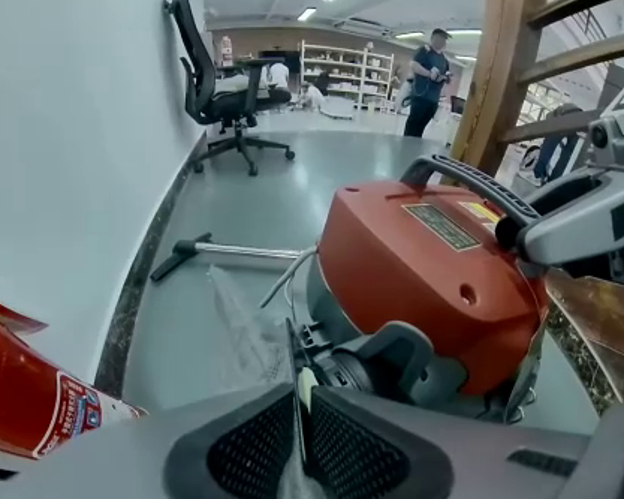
**Question:** For the log: distance between the spot at 240,194 and the red vacuum cleaner at 421,268?
**Answer:** 114.1 centimeters

**Question:** Tell me by how much the spot at 309,219 is farther from the camera than the spot at 181,387.
**Answer:** 57.7 centimeters

